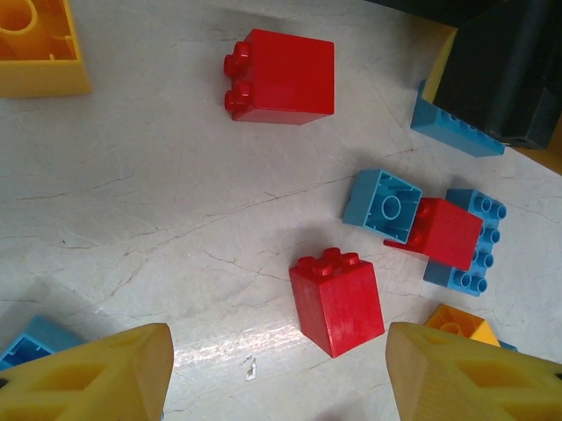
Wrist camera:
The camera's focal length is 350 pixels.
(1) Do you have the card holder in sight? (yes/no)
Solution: No.
(2) Point to a red lego, then give the depth in centimetres.
Solution: (338, 303), 16.1 centimetres
